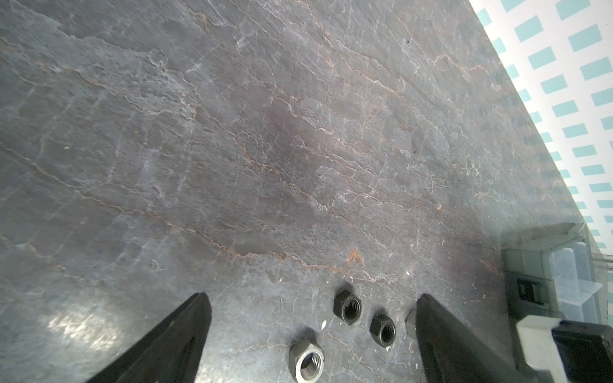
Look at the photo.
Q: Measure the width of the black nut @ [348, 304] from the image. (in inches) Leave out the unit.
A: 1
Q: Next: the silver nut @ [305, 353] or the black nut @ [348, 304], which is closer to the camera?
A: silver nut
